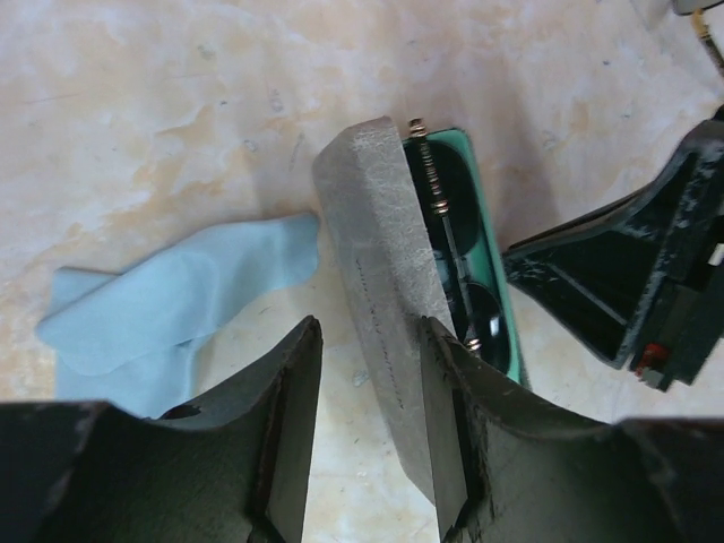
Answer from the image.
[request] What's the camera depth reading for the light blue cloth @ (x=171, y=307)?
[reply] Close to 7.6 inches.
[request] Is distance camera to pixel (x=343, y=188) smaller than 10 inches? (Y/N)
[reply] Y
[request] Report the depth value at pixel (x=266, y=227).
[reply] That's 7.8 inches.
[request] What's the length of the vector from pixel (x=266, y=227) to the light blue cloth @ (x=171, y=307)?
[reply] It's about 2.1 inches.
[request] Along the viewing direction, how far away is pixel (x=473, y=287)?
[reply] 8.7 inches or so.
